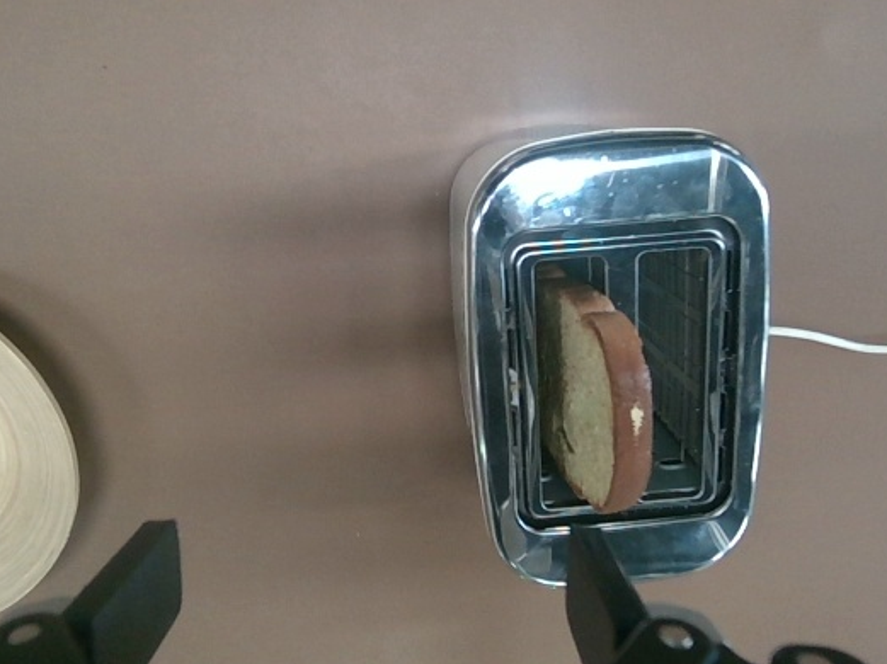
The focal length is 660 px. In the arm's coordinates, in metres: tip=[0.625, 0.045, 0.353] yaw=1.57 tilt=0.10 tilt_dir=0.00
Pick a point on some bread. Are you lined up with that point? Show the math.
Bread: at (593, 370)
Spot straight below the gripper: (406, 277)
Error right in the image ≈ 0.091 m
Error up in the image ≈ -0.005 m
Image right, in the arm's axes = (cos(yaw), sin(yaw)) = (cos(1.57), sin(1.57)) = (0.001, 1.000)
Image up, in the arm's axes = (-sin(yaw), cos(yaw)) = (-1.000, 0.001)
Move = error right × image right + error up × image up = 0.091 × (0.001, 1.000) + (-0.005) × (-1.000, 0.001) = (0.005, 0.091) m
Target = tip + move = (0.625, 0.045) + (0.005, 0.091) = (0.630, 0.136) m
Distance to move = √(0.005² + 0.091²) = 0.091 m
Lined up (within 0.02 m)? 0.091 ≥ 0.02, so no
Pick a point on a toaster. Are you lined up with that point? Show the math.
Toaster: at (652, 217)
Spot straight below the gripper: (406, 277)
Error right in the image ≈ 0.123 m
Error up in the image ≈ 0.063 m
Image right, in the arm's axes = (cos(yaw), sin(yaw)) = (cos(1.57), sin(1.57)) = (0.001, 1.000)
Image up, in the arm's axes = (-sin(yaw), cos(yaw)) = (-1.000, 0.001)
Move = error right × image right + error up × image up = 0.123 × (0.001, 1.000) + 0.063 × (-1.000, 0.001) = (-0.063, 0.123) m
Target = tip + move = (0.625, 0.045) + (-0.063, 0.123) = (0.562, 0.168) m
Distance to move = √((-0.063)² + 0.123²) = 0.138 m
Lined up (within 0.02 m)? 0.138 ≥ 0.02, so no
